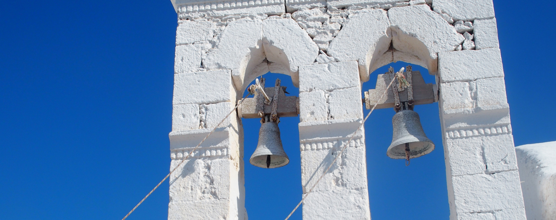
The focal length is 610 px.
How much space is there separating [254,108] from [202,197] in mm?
1079

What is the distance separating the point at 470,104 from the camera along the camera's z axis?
531cm

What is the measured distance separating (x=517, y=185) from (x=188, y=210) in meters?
2.79

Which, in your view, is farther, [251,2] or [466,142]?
[251,2]

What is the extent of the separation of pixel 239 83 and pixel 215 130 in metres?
0.67

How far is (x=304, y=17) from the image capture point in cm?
612

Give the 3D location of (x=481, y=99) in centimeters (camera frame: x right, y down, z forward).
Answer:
(177, -9, 529)

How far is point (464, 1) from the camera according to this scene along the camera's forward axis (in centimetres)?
589

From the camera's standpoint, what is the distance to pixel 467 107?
529cm

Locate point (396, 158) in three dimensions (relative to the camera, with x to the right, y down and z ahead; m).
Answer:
(1.16, 0.47, 5.92)

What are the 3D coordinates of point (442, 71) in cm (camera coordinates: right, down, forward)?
(150, -35, 552)

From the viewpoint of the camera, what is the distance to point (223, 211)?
528cm

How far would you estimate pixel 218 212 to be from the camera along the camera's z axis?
5.28 m

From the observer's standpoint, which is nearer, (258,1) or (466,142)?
(466,142)

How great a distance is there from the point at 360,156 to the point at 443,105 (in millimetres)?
871

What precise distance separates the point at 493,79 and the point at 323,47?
1598 mm

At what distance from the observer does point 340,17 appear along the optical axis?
238 inches

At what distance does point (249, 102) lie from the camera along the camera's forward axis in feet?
19.7

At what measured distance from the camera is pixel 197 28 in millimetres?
6277

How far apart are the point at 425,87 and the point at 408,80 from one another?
7.0 inches
